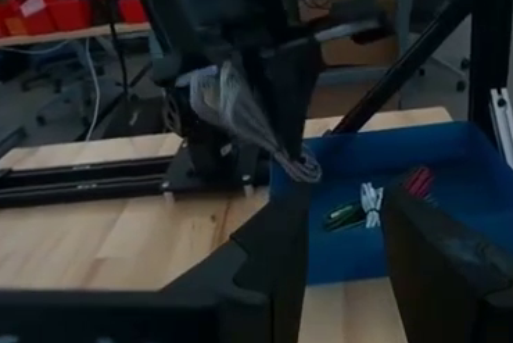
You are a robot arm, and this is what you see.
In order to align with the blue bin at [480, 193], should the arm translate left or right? right
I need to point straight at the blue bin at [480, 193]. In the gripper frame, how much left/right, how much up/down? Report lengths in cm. right: 18.1; down: 18.7
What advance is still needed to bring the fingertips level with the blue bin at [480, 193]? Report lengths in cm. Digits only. 36.2
